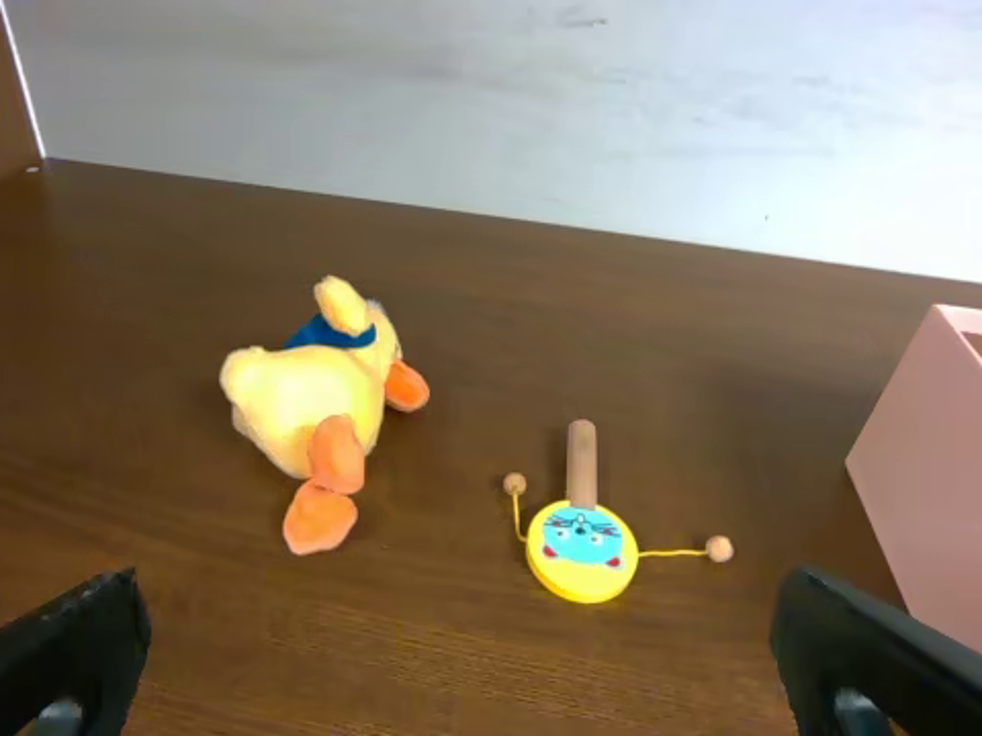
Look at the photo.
**Question:** What is the vector from the point where the gripper's fingertips close together to the toy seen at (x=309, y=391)? Camera axes: x right, y down, z forward. Unit: inches.
**Answer:** (-2.8, -0.9, 8.3)

